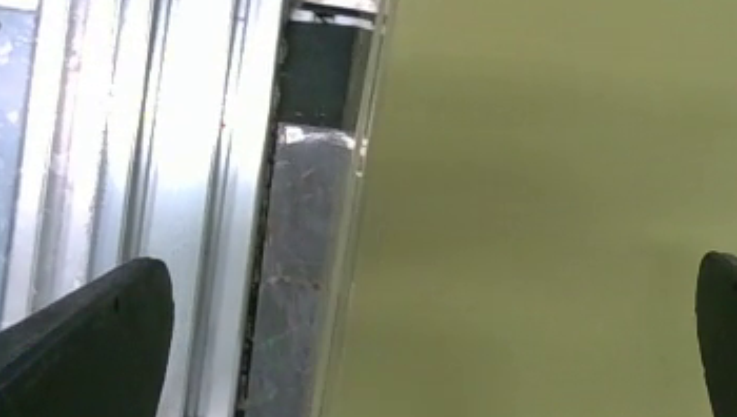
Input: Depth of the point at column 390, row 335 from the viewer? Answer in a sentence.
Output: The distance from the camera to the point at column 390, row 335 is 17.3 centimeters.
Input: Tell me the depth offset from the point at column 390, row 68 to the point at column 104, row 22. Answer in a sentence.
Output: The additional distance from the camera to the point at column 104, row 22, beyond the point at column 390, row 68, is 18.2 centimeters.
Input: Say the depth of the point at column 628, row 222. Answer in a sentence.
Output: The range from the camera to the point at column 628, row 222 is 17.0 centimeters.
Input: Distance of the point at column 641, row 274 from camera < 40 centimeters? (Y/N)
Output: Y
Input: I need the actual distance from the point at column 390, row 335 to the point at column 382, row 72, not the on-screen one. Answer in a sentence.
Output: The direct distance between the point at column 390, row 335 and the point at column 382, row 72 works out to 4.9 centimeters.
